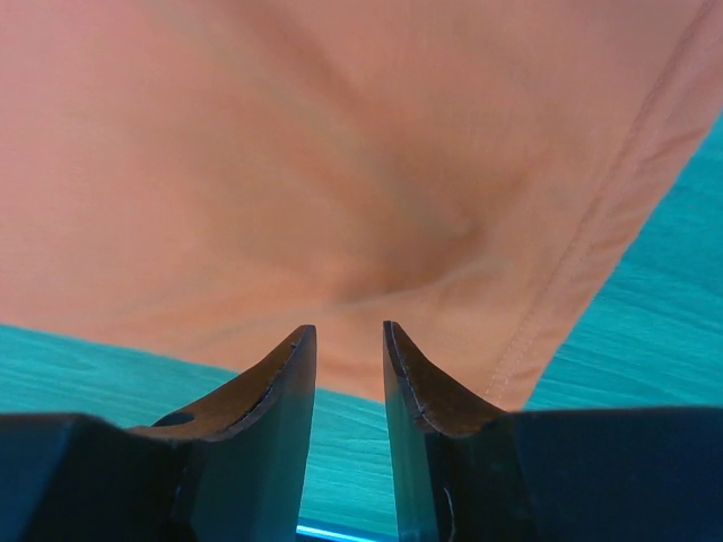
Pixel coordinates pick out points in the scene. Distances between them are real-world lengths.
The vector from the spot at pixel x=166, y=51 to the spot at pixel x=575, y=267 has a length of 0.149 meters.
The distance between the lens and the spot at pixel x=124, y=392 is 0.228 meters.
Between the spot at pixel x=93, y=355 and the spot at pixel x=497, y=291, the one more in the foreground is the spot at pixel x=497, y=291.
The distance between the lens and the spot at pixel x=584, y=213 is 0.146 meters.
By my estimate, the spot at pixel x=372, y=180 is 0.144 meters from the camera.
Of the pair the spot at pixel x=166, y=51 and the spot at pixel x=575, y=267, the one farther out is the spot at pixel x=575, y=267.
